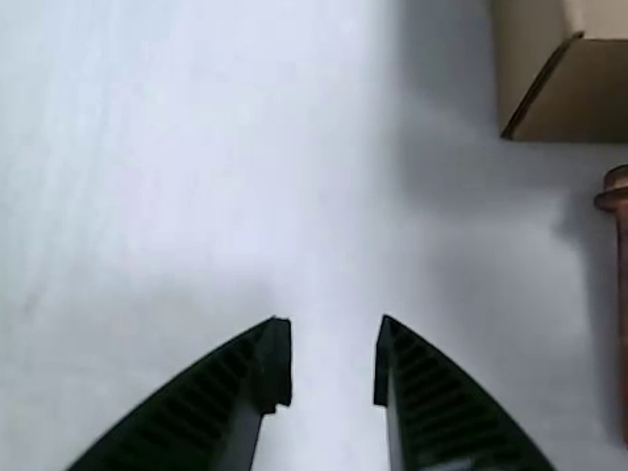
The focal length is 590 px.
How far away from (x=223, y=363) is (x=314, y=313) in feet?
0.190

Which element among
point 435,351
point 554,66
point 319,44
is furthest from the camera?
point 319,44

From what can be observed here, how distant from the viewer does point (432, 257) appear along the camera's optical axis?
0.174 meters

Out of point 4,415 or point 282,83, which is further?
point 282,83

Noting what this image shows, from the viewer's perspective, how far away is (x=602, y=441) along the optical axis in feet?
0.514

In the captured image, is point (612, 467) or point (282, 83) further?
point (282, 83)

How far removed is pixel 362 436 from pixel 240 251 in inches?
2.47

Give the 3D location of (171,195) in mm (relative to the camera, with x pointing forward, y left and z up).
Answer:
(182, 43, 12)

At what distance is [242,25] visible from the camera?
20.1cm

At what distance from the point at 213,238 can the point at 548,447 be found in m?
0.110

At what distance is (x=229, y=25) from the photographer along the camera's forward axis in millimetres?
201

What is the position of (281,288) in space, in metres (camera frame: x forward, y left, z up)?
(0.172, 0.010, -0.016)

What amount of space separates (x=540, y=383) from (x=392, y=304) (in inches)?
1.77

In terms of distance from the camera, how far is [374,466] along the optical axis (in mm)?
156

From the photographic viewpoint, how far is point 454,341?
16.6 cm

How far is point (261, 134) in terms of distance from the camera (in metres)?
0.188

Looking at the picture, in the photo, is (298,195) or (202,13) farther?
(202,13)

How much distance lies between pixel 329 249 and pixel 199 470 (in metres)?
0.095

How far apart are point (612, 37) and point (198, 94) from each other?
4.71 inches

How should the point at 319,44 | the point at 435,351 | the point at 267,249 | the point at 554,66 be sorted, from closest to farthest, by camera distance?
the point at 435,351
the point at 554,66
the point at 267,249
the point at 319,44

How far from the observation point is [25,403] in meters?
0.164

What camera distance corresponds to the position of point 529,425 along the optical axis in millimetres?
158

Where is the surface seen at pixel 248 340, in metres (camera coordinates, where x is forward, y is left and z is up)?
(0.123, 0.014, -0.022)
